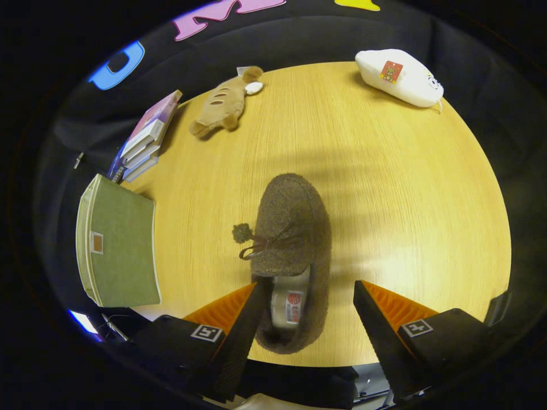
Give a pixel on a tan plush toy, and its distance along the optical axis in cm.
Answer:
(224,102), 33.7 cm

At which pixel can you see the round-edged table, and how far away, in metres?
(395, 188), 0.218 metres

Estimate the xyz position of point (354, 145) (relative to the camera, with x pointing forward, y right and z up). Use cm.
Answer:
(26.2, 12.4, 11.0)

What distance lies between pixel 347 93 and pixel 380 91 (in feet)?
0.253

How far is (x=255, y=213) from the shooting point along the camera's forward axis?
0.282 meters

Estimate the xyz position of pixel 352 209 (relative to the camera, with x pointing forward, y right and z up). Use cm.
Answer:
(23.3, 10.4, -0.7)

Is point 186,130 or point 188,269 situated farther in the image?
point 186,130

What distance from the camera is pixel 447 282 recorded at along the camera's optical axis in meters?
0.146

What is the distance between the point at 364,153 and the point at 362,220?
12.1cm

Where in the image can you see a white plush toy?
[398, 77]

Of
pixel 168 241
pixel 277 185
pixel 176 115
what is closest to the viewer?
pixel 277 185

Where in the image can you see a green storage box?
(119, 247)

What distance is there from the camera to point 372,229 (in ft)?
0.703

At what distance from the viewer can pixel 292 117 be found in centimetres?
32.7

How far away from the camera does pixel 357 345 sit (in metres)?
0.167

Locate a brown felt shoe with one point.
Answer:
(293,250)

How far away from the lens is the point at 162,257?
13.46 inches

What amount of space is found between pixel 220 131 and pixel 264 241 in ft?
1.095

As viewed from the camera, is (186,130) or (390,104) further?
(186,130)

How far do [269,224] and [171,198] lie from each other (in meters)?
0.303

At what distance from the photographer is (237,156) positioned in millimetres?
337

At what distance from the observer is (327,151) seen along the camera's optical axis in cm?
27.5
